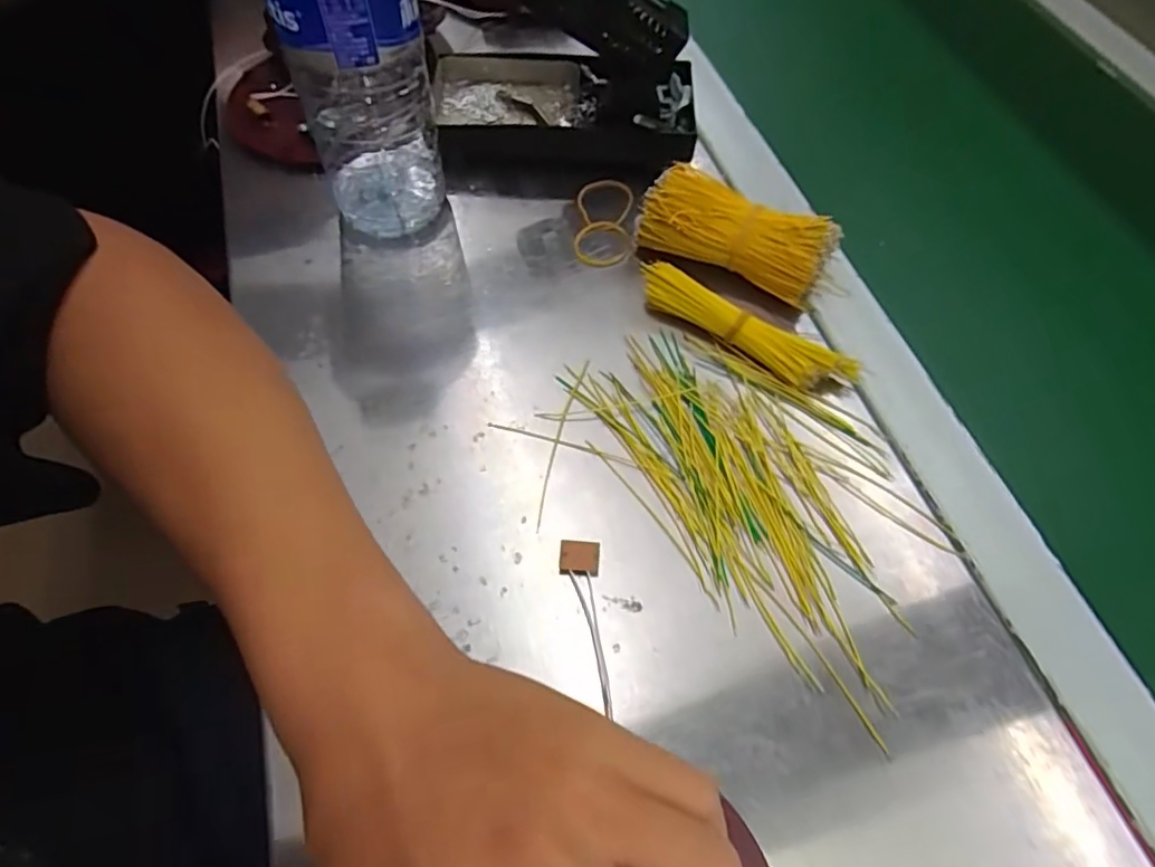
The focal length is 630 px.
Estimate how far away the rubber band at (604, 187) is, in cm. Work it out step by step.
Endpoints: (575, 202), (634, 202)
True size ≈ 3.5 cm
Size in the image = 634 − 575 = 59 px
Depth = focal length × true size ÷ size in the image = 630 × 3.5 ÷ 59 = 37.4 cm
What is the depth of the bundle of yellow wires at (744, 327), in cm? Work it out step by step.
Endpoints: (641, 269), (855, 382)
True size ≈ 12.3 cm
Size in the image = √((855 − 641)² + (382 − 269)²) = 242 px
Depth = focal length × true size ÷ size in the image = 630 × 12.3 ÷ 242 = 32.0 cm
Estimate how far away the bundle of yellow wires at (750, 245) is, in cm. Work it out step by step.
Endpoints: (644, 197), (824, 269)
True size ≈ 10.4 cm
Size in the image = √((824 − 644)² + (269 − 197)²) = 194 px
Depth = focal length × true size ÷ size in the image = 630 × 10.4 ÷ 194 = 33.8 cm
